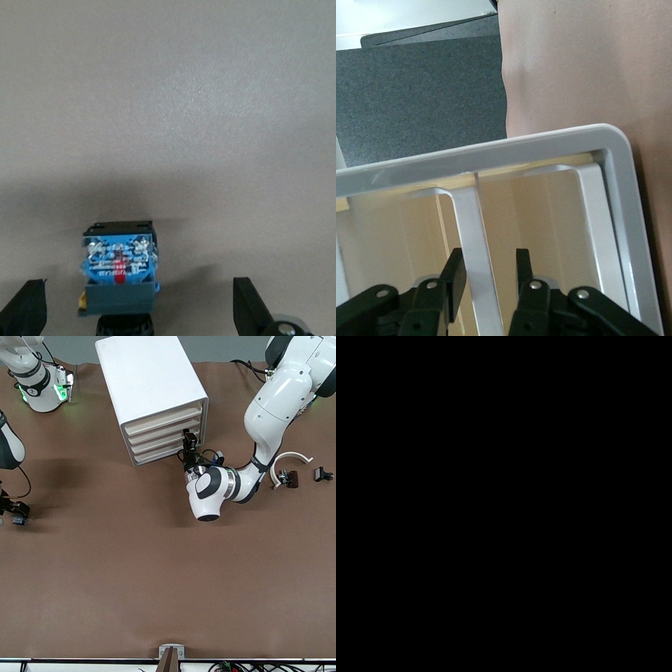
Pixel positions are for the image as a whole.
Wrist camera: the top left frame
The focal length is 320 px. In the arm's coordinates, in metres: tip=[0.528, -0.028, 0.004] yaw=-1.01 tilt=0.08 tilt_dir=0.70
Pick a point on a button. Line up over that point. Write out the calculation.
Button: at (119, 278)
Where the gripper would land: (139, 284)
Gap right in the picture ≈ -0.007 m
Gap up in the picture ≈ 0.011 m
Picture right, in the arm's axes = (cos(yaw), sin(yaw)) = (cos(-1.01), sin(-1.01)) = (0.532, -0.847)
Picture up, in the arm's axes = (-sin(yaw), cos(yaw)) = (0.847, 0.532)
Move = gap right × picture right + gap up × picture up = -0.007 × (0.532, -0.847) + 0.011 × (0.847, 0.532) = (0.006, 0.012) m
Target = tip + move = (0.528, -0.028) + (0.006, 0.012) = (0.534, -0.016) m
Distance to move = √(0.006² + 0.012²) = 0.013 m
Lined up to begin with (within 0.02 m)? 0.013 < 0.02, so yes
